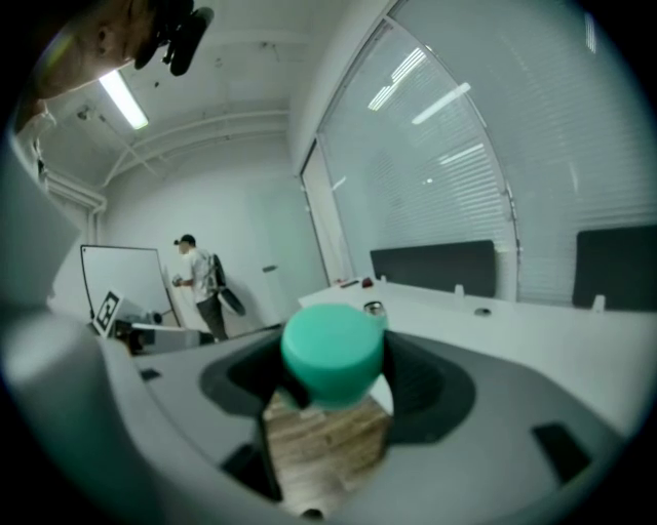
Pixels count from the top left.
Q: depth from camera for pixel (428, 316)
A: Approx. 0.549 meters
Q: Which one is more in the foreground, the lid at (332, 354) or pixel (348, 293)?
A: The lid at (332, 354)
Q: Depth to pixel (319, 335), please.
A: Approx. 0.077 meters
